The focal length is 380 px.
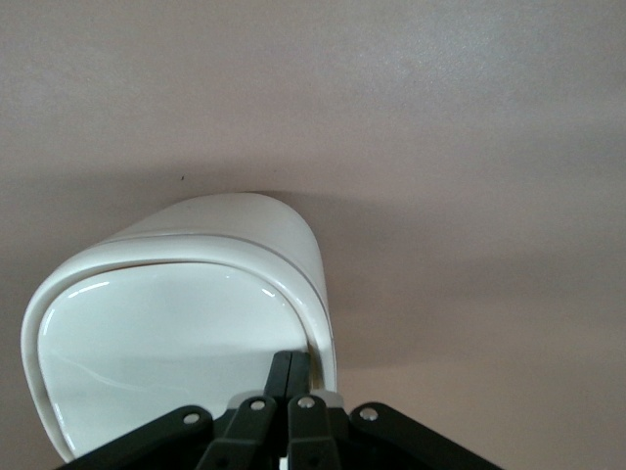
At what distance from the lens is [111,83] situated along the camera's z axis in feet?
0.78

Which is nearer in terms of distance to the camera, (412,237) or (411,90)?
(411,90)

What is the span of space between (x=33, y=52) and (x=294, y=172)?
17.7cm

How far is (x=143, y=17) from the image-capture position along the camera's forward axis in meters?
0.23

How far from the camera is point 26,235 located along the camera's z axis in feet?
0.88

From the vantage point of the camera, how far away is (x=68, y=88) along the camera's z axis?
0.24m

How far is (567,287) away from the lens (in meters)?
0.28

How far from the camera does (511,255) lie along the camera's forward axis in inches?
10.73

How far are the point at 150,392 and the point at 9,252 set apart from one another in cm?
19.1

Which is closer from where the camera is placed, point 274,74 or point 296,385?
point 296,385

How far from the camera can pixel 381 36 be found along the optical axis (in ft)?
0.75

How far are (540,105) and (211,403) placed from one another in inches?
10.21

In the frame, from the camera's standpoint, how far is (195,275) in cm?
14.8

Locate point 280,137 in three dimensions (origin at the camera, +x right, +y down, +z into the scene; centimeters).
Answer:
(-2.4, -6.4, 24.7)

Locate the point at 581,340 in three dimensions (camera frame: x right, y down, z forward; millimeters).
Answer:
(208, 82, 294)

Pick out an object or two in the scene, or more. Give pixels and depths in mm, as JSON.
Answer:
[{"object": "trash can", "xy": [196, 313], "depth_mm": 153}]

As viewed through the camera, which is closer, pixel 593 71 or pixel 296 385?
pixel 296 385

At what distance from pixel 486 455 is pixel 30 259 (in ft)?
1.32
